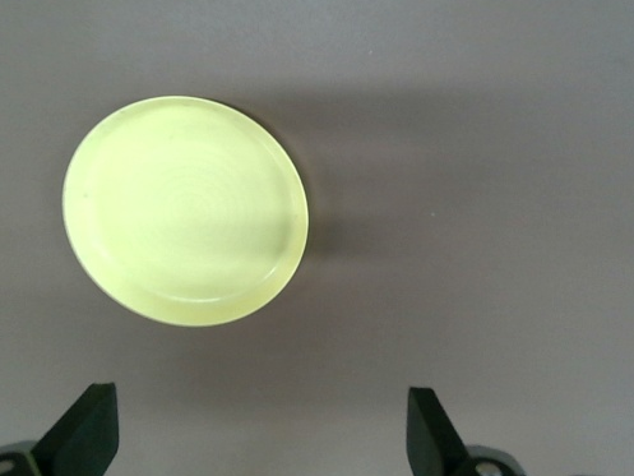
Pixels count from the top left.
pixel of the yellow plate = column 188, row 212
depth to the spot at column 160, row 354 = 43.8 cm
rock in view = No
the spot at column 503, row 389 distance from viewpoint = 45.5 cm
